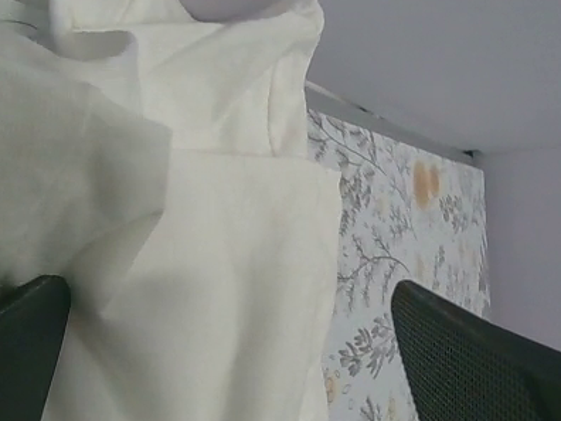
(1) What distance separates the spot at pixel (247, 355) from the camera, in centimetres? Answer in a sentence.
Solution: From the viewpoint of this photo, the spot at pixel (247, 355) is 17.7 centimetres away.
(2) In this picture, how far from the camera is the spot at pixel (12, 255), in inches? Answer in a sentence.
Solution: The spot at pixel (12, 255) is at a depth of 4.9 inches.
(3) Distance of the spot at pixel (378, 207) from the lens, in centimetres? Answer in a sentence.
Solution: The z-distance from the camera to the spot at pixel (378, 207) is 37.2 centimetres.
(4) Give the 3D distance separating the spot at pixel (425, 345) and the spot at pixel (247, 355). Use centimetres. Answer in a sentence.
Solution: From the spot at pixel (425, 345) to the spot at pixel (247, 355) it is 6.9 centimetres.
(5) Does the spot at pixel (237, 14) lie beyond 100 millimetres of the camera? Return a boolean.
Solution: true
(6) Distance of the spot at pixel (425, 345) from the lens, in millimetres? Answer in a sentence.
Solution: The z-distance from the camera to the spot at pixel (425, 345) is 125 millimetres.
